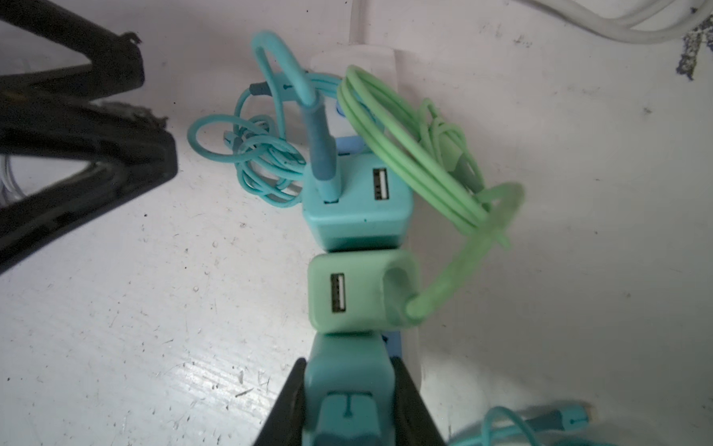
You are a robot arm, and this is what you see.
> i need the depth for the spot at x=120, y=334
Its depth is about 7 inches.
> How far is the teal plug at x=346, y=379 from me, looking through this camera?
It's 3 inches away.
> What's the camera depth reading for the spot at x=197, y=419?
About 6 inches from the camera.
